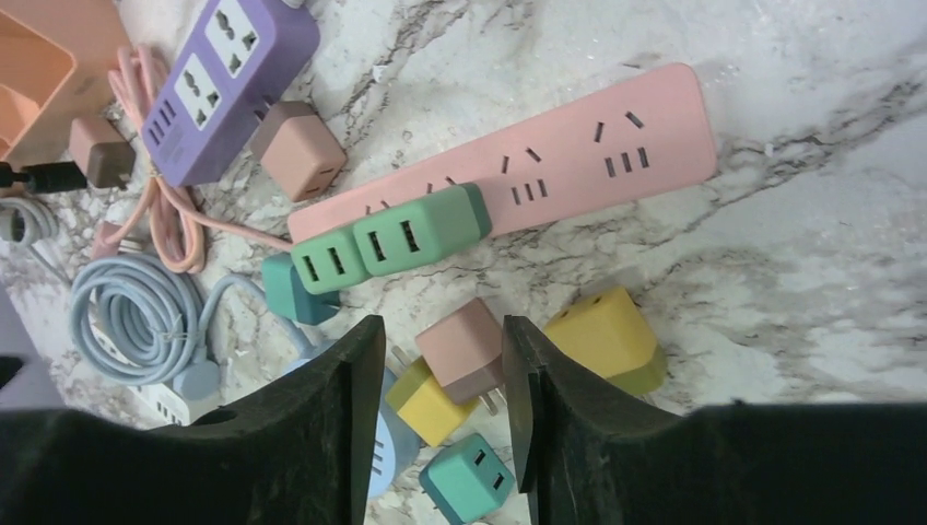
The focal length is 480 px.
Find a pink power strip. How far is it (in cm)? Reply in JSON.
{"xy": [615, 148], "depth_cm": 18.1}
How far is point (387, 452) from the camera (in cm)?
30.1
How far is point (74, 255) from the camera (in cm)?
50.9
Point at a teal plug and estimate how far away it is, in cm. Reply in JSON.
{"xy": [413, 234], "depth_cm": 18.3}
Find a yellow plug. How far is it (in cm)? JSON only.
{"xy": [420, 401], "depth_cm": 27.6}
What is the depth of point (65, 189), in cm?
43.9
